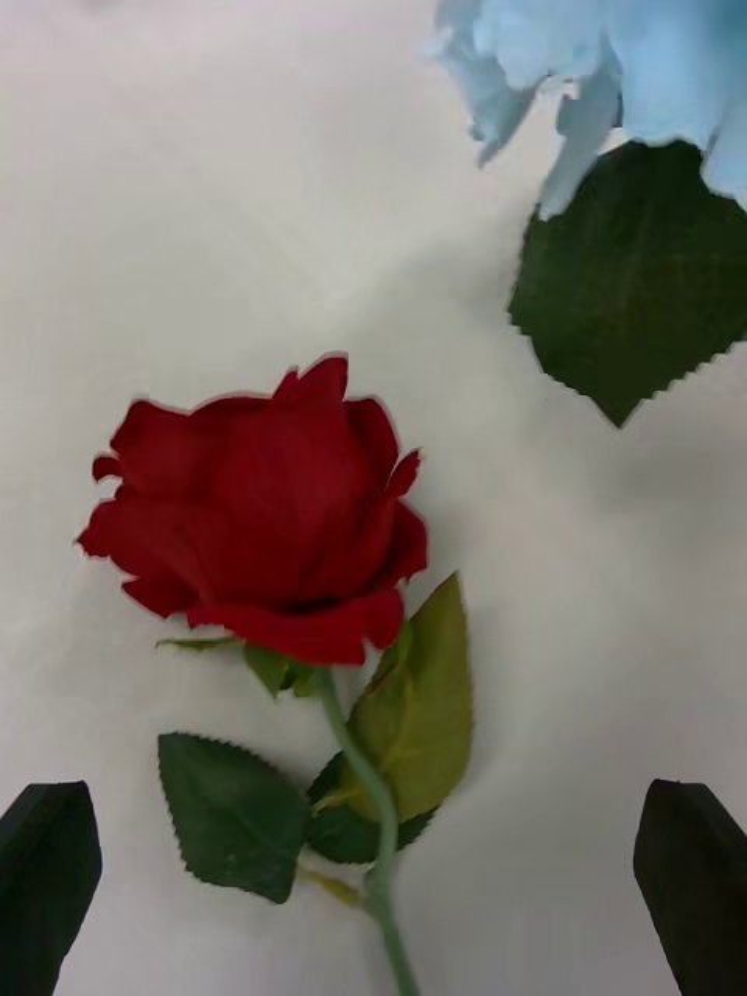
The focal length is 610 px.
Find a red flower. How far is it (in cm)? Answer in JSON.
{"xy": [299, 520], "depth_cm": 13.9}
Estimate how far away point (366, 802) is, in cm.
17.2
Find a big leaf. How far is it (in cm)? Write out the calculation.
Position in the image: (226, 814)
Edges: (167, 798), (304, 838)
Size in pixels = √((304 − 167)² + (838 − 798)²) = 143 px
True size ≈ 3.9 cm
Depth = focal length × true size ÷ size in pixels = 610 × 3.9 ÷ 143 = 16.6 cm
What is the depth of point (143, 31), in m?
0.245
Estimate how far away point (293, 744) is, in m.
0.183
